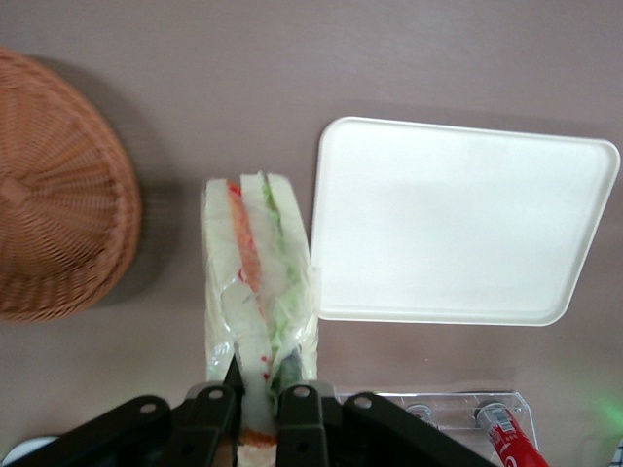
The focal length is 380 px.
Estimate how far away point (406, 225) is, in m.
0.49
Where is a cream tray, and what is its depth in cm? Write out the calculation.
Pixel: (458, 224)
Edges: (454, 323), (472, 128)
Size in the image = sqrt((472 - 454)^2 + (323 - 128)^2) = 196 px
Actual size ≈ 27.1 cm
Depth = focal length * actual size / size in the image = 380 * 27.1 / 196 = 52.5 cm
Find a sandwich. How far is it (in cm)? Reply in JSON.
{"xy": [255, 283], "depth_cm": 15.8}
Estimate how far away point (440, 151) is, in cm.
45.6
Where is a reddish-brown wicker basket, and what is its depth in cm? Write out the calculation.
Pixel: (54, 195)
Edges: (71, 86), (71, 313)
Size in the image = 313 - 86 = 227 px
Actual size ≈ 24.8 cm
Depth = focal length * actual size / size in the image = 380 * 24.8 / 227 = 41.5 cm
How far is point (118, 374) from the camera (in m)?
0.54
